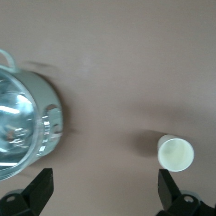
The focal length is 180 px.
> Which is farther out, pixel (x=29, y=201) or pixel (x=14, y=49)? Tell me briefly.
That would be pixel (x=14, y=49).
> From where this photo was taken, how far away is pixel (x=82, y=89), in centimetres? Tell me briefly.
Its depth is about 48.3cm.
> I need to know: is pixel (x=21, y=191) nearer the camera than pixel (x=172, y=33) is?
yes
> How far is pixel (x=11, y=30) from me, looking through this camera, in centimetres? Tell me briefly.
The depth is 48.7cm.
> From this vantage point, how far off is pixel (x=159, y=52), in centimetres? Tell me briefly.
The camera is 45.2cm from pixel (x=159, y=52).
